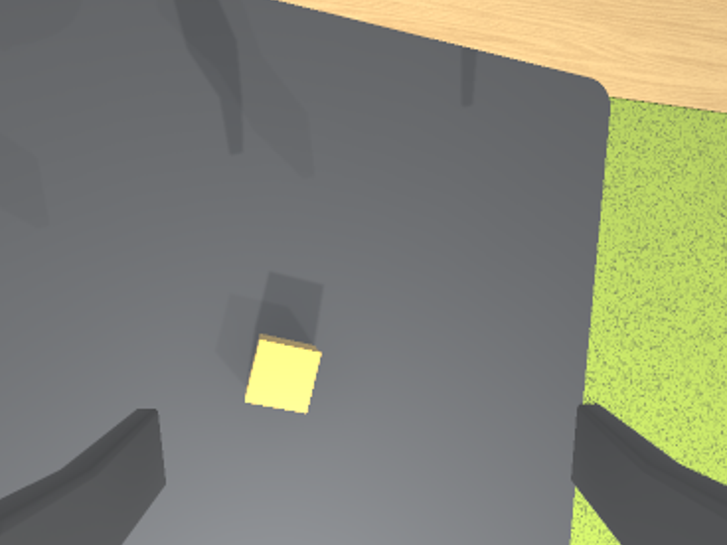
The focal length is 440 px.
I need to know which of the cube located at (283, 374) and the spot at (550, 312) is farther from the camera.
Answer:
the spot at (550, 312)
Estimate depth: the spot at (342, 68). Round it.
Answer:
roughly 24 cm
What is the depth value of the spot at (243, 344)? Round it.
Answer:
roughly 22 cm
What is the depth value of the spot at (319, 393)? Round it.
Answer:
roughly 23 cm
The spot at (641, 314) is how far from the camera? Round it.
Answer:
roughly 28 cm
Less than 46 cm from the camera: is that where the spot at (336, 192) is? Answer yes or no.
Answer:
yes
